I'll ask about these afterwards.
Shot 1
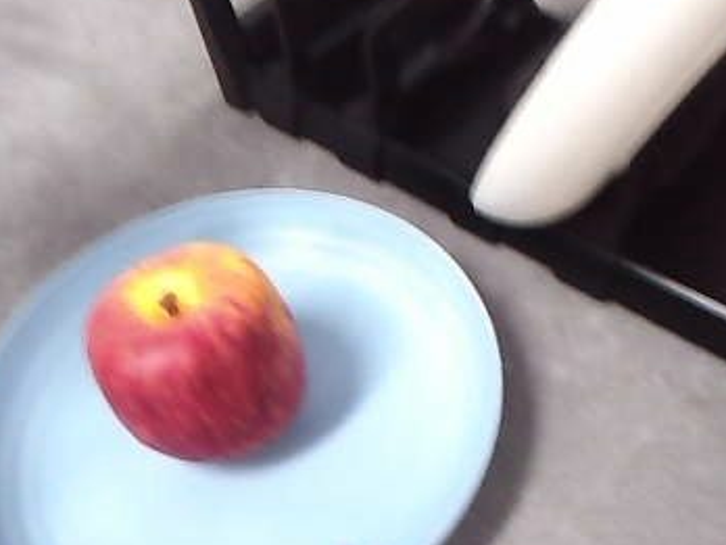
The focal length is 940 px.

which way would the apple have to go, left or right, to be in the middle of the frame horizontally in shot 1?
Right
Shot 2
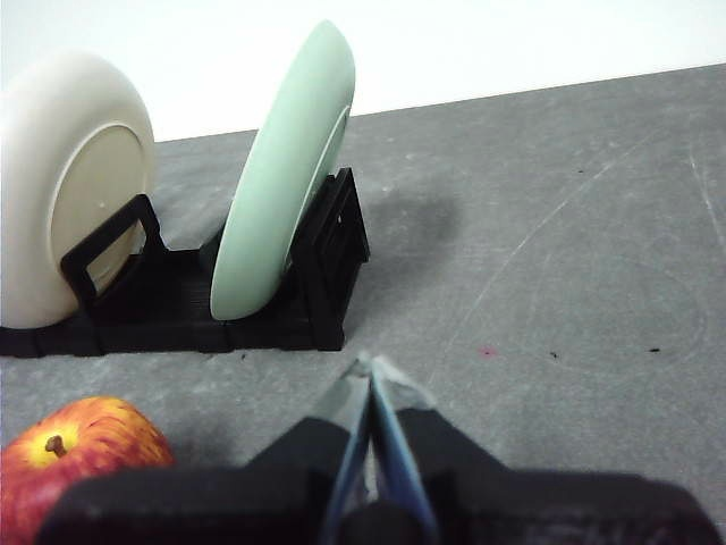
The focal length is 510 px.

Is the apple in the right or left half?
Left
